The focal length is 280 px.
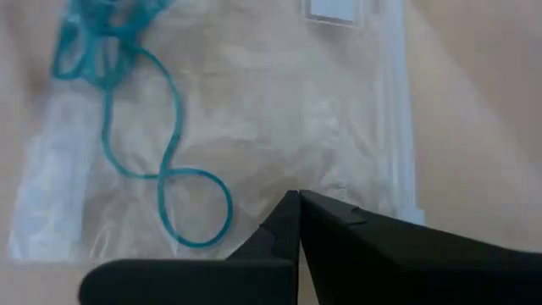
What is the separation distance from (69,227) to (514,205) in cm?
17.8

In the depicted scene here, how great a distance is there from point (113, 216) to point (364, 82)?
0.399ft

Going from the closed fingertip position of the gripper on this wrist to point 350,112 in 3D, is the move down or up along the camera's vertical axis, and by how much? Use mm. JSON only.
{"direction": "up", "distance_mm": 37}

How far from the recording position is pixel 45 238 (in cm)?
11.1

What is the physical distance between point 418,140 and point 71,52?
0.156 meters

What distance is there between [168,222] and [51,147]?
0.061 meters

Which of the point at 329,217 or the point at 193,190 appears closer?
the point at 329,217

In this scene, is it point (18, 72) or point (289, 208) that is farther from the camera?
point (18, 72)

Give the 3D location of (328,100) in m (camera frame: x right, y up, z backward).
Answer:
(0.024, 0.024, -0.121)

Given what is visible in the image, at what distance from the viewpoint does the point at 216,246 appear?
0.364 feet

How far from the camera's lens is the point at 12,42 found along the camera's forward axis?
0.123 metres

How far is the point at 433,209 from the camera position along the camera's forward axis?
106 millimetres

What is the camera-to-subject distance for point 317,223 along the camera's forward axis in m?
0.076

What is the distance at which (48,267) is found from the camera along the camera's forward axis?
0.356 feet

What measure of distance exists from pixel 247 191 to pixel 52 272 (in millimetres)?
84

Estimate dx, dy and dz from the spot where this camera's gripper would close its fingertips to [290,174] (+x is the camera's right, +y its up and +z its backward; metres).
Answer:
(-0.003, 0.010, -0.007)

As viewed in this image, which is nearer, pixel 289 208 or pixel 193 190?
pixel 289 208

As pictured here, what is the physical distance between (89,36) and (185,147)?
6.8cm

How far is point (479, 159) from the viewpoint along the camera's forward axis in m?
0.109

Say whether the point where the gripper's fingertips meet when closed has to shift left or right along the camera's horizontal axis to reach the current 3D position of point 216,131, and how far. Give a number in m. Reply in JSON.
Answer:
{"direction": "left", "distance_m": 0.035}

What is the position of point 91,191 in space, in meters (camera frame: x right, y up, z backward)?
(-0.076, -0.016, -0.114)

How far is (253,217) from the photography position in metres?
0.113

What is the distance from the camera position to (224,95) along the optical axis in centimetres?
12.1

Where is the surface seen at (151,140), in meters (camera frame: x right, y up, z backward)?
(-0.052, 0.006, -0.118)

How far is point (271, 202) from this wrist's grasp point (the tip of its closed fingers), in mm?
12
